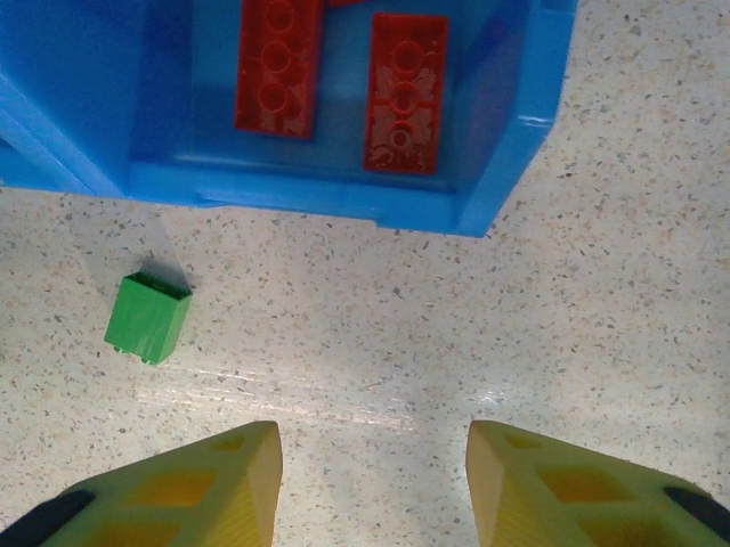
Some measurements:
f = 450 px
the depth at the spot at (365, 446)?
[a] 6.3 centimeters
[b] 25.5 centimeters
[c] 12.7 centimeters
[b] 25.5 centimeters
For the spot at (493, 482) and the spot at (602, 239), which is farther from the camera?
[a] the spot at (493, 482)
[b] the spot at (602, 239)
[b] the spot at (602, 239)
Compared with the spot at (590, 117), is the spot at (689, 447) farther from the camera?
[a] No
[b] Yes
[b] Yes
